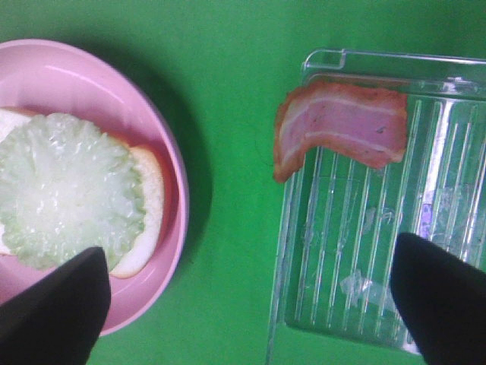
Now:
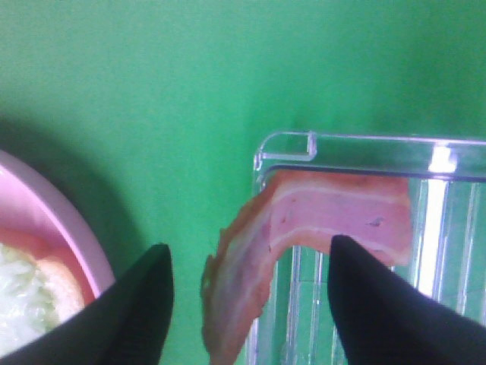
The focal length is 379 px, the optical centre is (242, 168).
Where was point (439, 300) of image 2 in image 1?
[422, 192]
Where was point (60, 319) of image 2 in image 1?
[144, 191]
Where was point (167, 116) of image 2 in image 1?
[229, 46]
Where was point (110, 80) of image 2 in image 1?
[187, 16]
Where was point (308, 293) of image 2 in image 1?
[325, 185]
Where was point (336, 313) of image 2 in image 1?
on the gripper
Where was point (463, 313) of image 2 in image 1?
[440, 203]
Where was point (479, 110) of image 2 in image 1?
[463, 50]
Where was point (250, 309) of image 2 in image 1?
[294, 161]
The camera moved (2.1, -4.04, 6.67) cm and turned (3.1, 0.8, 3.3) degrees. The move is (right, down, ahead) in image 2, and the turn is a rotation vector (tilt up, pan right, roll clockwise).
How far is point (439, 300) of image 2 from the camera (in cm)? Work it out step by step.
Match in image 1: (422, 192)
Lens distortion: small
Corrected for the turn = (422, 192) rotated by (-3.1, -0.8, -3.3) degrees = (418, 202)
Parallax in y = 202 - 300 = -98 px
Pixels from centre = 202 - 168 = 34 px
Depth = (focal length * move down - pixels from centre * move ahead) / parallax = (379 * (-4.04) - 34 * 6.67) / (-98) = (-1531.16 - 226.78) / (-98) = -1757.94 / (-98) = 17.9 cm
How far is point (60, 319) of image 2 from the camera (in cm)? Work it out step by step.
Match in image 1: (144, 191)
Lens distortion: small
Corrected for the turn = (144, 191) rotated by (-3.1, -0.8, -3.3) degrees = (140, 218)
Parallax in y = 218 - 319 = -101 px
Pixels from centre = 218 - 168 = 50 px
Depth = (focal length * move down - pixels from centre * move ahead) / parallax = (379 * (-4.04) - 50 * 6.67) / (-101) = (-1531.16 - 333.5) / (-101) = -1864.66 / (-101) = 18.5 cm
